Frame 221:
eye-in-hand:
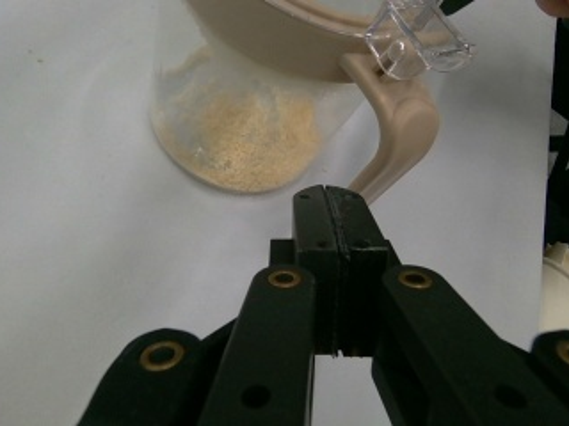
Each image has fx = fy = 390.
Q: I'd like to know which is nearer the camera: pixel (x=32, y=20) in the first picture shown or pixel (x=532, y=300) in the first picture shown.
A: pixel (x=32, y=20) in the first picture shown
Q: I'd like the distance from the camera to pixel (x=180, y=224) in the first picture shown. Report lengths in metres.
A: 0.156 metres
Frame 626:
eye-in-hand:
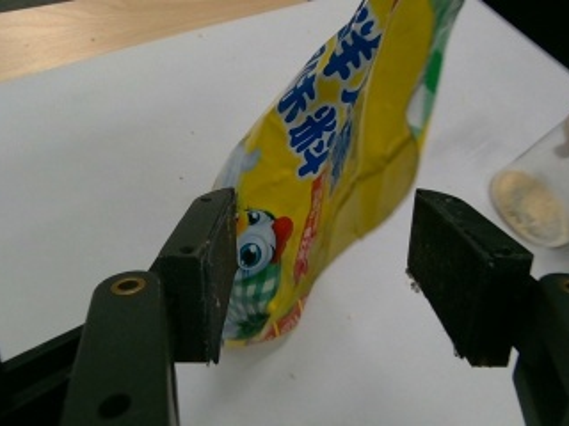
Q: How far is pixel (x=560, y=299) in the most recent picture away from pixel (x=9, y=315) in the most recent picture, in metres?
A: 0.213 metres
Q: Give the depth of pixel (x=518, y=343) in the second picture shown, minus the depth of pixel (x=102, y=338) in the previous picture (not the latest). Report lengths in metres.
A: -0.057 metres
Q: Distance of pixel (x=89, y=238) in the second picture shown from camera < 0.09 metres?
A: nope
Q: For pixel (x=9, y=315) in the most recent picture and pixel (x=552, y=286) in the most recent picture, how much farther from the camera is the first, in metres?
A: 0.112 metres
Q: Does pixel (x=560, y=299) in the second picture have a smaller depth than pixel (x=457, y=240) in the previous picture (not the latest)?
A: yep
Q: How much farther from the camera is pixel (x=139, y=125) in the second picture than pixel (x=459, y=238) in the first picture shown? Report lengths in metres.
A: 0.052 metres
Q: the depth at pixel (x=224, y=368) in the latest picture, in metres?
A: 0.195 metres
